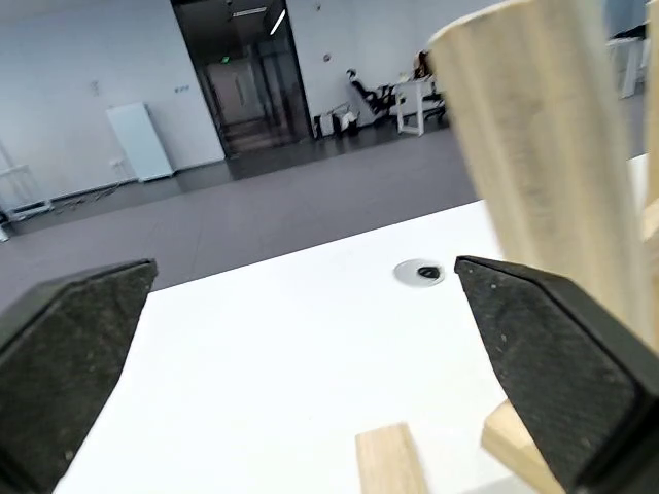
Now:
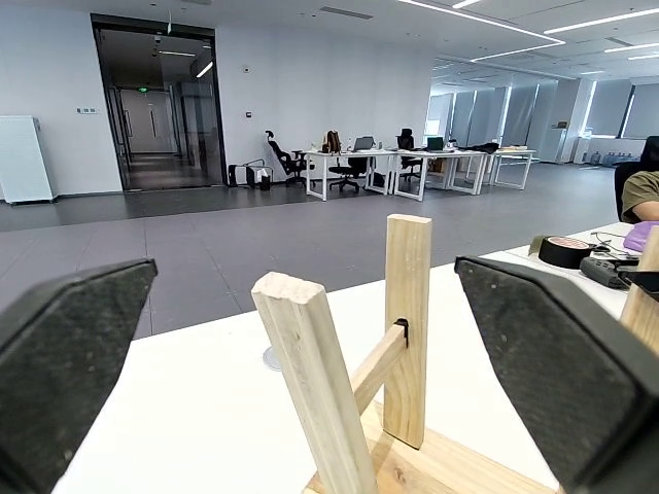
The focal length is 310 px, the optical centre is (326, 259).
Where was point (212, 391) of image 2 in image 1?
[342, 306]
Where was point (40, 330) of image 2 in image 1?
on the gripper
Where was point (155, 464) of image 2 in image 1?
[298, 373]
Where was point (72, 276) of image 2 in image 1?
on the gripper
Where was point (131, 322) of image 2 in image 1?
on the gripper
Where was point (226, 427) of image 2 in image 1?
[365, 340]
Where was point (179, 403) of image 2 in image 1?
[311, 317]
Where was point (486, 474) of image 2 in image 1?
out of view
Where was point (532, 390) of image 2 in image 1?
on the gripper
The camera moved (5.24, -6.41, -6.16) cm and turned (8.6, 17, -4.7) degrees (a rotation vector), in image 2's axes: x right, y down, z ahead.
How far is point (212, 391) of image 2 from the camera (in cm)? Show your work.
Match in image 1: (342, 306)
Lens distortion: small
With the camera's turn undone = (342, 306) rotated by (-8.6, -17, 4.7) degrees = (241, 355)
Disparity in y = 355 − 391 = -36 px
Pixels from centre = 355 − 259 = 96 px
Depth = (focal length × move down − pixels from centre × move ahead) ÷ disparity = (310 × (-6.41) − 96 × (-6.16)) ÷ (-36) = (-1987.1 − (-591.36)) ÷ (-36) = -1395.74 ÷ (-36) = 38.8 cm
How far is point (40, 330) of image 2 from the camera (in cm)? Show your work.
Match in image 1: it moves with the camera, so can't triangulate
Depth by eye ≈ 5.6 cm
